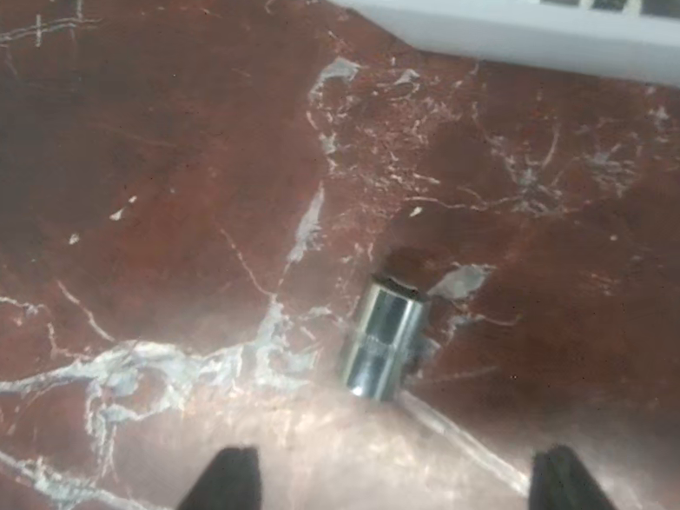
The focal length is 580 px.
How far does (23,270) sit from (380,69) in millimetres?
122

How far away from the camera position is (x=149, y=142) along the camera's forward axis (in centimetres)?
17.7

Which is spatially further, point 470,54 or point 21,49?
point 21,49

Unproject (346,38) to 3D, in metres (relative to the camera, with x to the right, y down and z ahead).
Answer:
(0.002, -0.058, 0.160)

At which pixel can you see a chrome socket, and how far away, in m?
(384, 341), 0.150 m

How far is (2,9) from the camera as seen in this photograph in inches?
7.25

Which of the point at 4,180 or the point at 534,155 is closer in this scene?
the point at 534,155

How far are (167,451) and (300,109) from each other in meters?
0.099

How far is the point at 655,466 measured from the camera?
0.502 ft

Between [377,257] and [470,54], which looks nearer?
[470,54]

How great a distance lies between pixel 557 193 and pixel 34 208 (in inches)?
6.08

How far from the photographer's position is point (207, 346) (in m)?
0.178

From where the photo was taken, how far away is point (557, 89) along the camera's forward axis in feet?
0.486

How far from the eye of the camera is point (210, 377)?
17.9 cm

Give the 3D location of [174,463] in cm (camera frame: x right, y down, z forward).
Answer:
(-4.6, 5.3, 18.4)

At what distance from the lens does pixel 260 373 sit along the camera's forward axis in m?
0.175

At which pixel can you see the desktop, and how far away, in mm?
[23, 261], 190 mm

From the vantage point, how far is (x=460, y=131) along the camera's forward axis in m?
0.155

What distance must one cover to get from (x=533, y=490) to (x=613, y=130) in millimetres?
89
